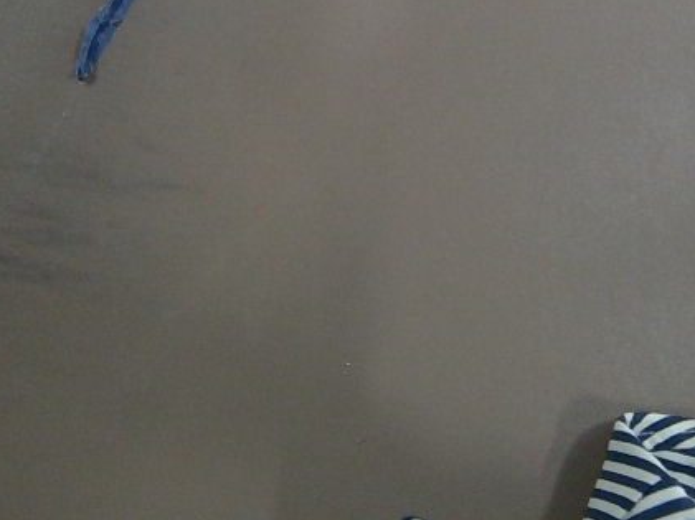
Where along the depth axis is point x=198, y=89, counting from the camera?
269 millimetres

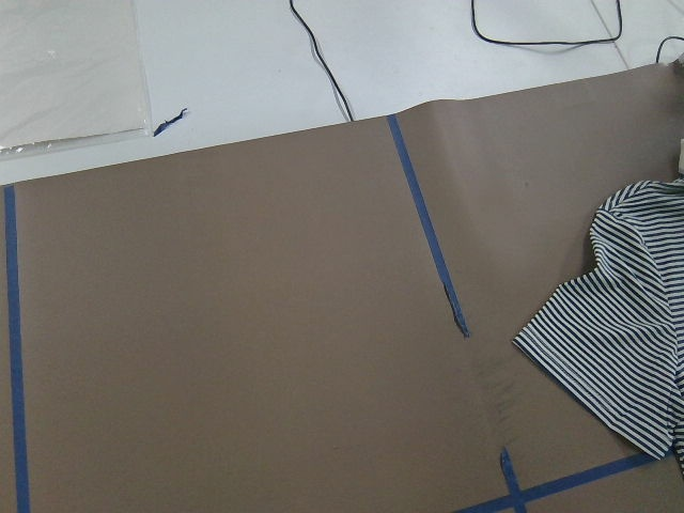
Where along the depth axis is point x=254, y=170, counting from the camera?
517 millimetres

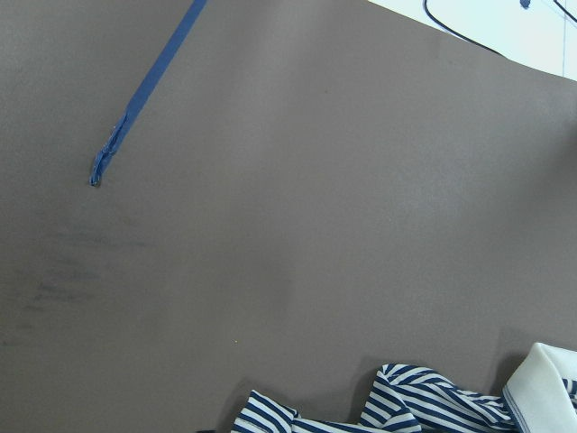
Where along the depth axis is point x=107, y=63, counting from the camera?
298 millimetres

